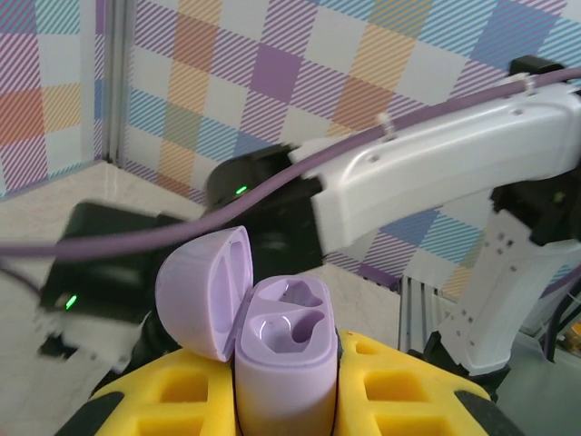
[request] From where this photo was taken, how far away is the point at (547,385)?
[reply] Depth: 625 mm.
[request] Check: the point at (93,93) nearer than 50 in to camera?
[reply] yes
